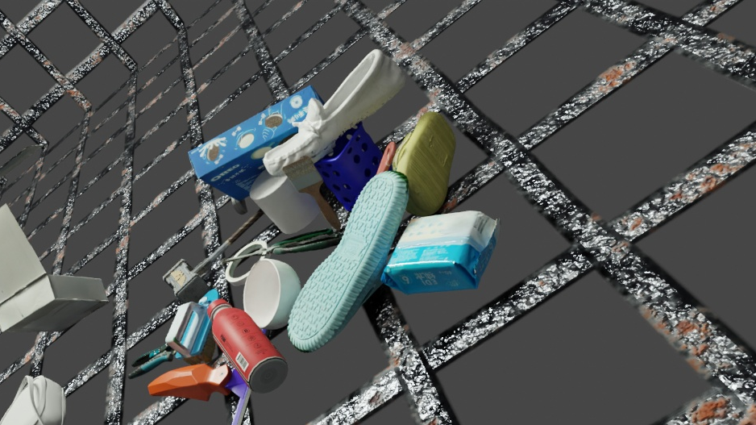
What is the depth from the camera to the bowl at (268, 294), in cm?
109.4
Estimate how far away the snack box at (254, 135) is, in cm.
128.1
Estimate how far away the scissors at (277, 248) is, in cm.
109.3
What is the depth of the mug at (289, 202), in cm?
127.1
